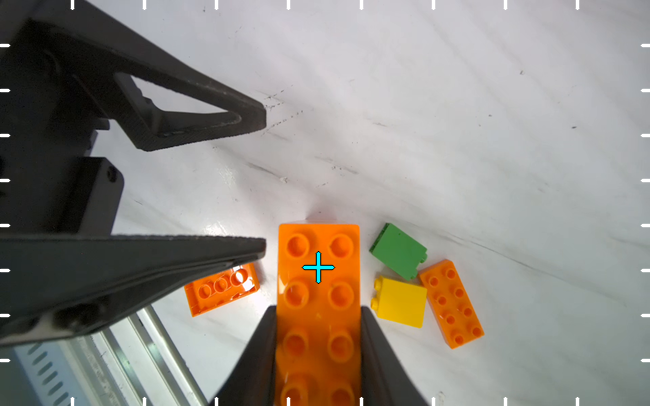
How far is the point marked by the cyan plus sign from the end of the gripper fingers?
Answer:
2.9 cm
